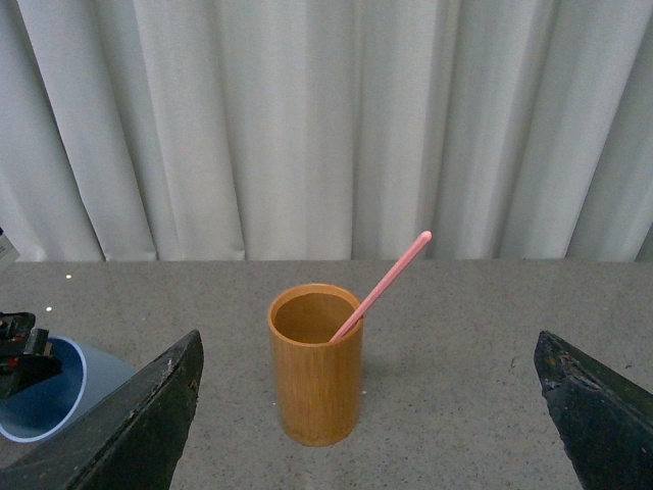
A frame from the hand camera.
How far into the scene is pixel column 480, row 204, counting from the camera, in m? 0.632 m.
Out of pixel column 189, row 151 and pixel column 74, row 441, which one is the farther away? Pixel column 189, row 151.
So which is further, pixel column 356, row 342 or pixel column 373, row 57? Pixel column 373, row 57.
Depth of pixel column 178, row 29 from the viewer, in m? 0.474 m.
